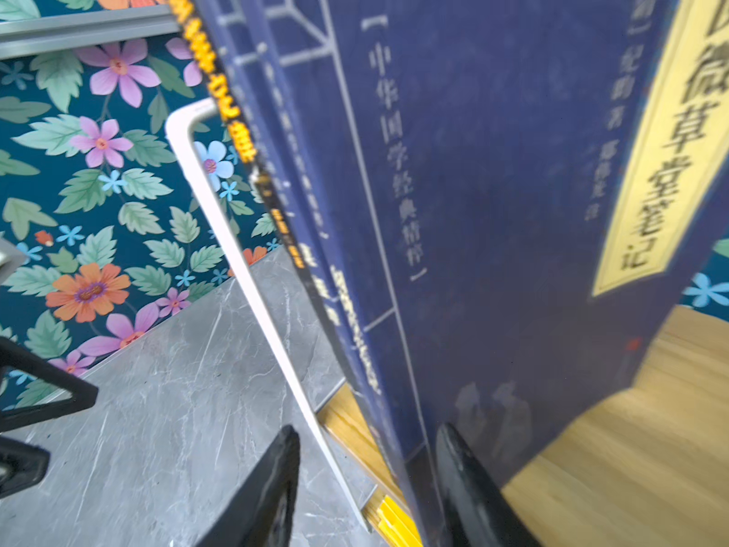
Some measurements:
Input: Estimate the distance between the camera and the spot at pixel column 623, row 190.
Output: 9.5cm
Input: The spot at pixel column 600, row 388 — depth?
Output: 15.4cm
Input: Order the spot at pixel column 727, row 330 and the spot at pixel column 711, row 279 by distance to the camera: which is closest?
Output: the spot at pixel column 727, row 330
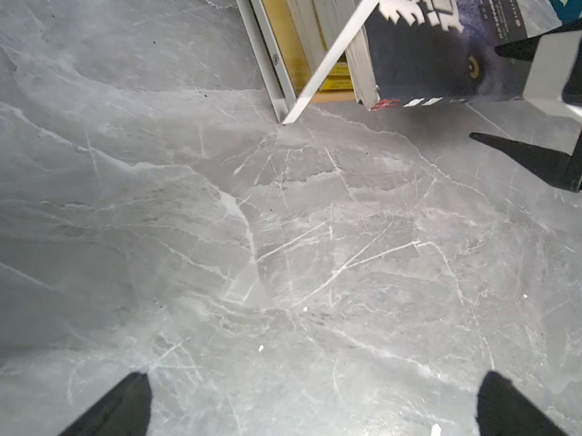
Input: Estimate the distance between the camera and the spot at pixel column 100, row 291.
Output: 20.7cm
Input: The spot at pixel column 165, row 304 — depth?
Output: 21.8cm
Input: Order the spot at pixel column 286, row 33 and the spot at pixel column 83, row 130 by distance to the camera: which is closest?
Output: the spot at pixel column 83, row 130
